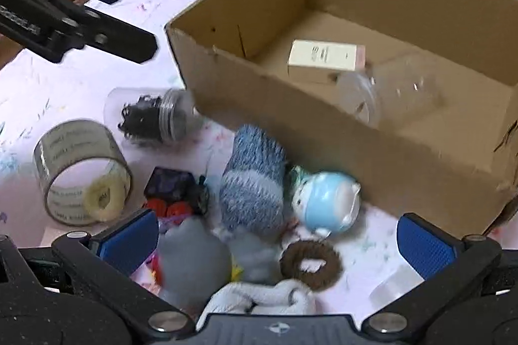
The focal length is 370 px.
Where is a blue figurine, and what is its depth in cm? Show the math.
Location: (326, 196)
Opposite edges: (290, 198), (359, 210)
Span in the image = √((359 − 290)² + (210 − 198)²) = 70 px
Actual span ≈ 5.1 cm
Depth = focal length × actual span ÷ span in the image = 370 × 5.1 ÷ 70 = 27.0 cm
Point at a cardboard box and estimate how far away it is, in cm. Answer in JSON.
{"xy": [437, 155], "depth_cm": 19.6}
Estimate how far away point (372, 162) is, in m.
0.238
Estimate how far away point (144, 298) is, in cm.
6.3
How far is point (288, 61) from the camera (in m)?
0.404
